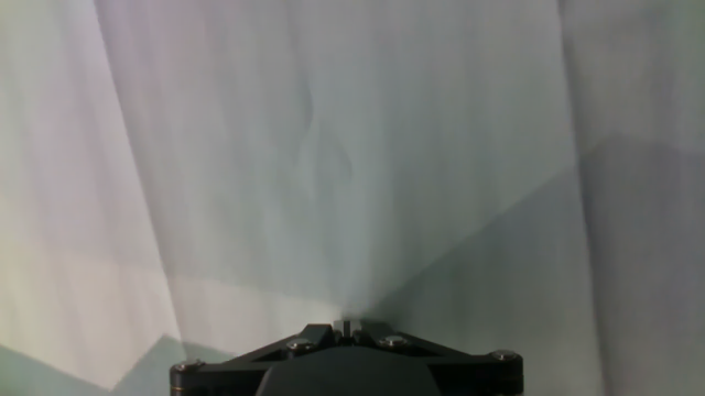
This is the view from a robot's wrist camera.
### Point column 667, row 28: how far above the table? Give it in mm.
It's 0 millimetres up.

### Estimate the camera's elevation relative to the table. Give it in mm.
It's 238 millimetres up.

